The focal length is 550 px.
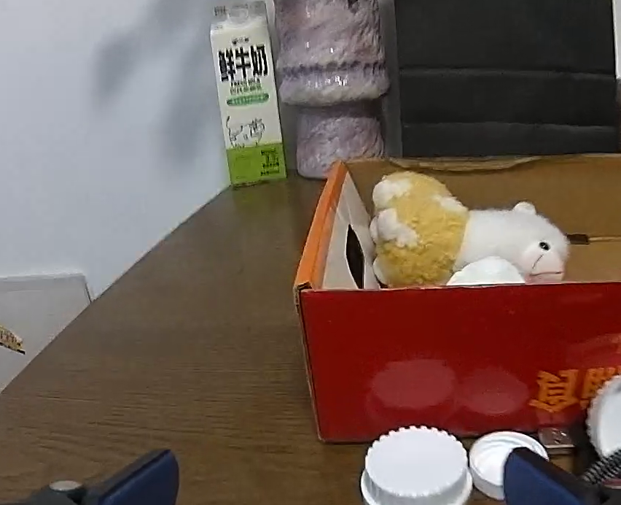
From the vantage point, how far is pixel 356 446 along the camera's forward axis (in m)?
0.219

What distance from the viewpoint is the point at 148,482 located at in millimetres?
123

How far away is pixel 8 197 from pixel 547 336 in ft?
3.270

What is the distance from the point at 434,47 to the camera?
584mm

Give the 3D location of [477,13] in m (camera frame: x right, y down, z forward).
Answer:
(0.184, -0.277, 0.560)

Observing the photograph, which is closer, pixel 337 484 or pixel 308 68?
pixel 337 484

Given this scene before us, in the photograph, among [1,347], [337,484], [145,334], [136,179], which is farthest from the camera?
[1,347]

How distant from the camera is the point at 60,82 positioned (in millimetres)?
815

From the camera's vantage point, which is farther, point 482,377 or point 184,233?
point 184,233

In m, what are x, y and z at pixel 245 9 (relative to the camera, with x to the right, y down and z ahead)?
(-0.085, -0.311, 0.646)

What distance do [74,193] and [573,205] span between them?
0.790 m

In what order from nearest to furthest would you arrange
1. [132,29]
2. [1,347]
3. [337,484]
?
[337,484], [132,29], [1,347]

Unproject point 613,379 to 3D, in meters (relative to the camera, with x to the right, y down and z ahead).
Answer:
(0.114, 0.046, 0.179)

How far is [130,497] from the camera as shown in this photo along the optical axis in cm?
11.2

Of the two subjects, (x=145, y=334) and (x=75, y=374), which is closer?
(x=75, y=374)

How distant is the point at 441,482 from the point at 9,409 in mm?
246

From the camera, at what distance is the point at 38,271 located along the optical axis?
3.172ft

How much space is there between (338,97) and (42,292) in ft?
2.308

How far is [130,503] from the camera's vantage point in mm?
112

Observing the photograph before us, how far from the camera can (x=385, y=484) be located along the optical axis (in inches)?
6.94

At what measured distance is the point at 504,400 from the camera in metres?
0.199

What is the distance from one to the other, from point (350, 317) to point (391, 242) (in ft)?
0.432

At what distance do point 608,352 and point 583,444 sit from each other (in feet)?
0.132
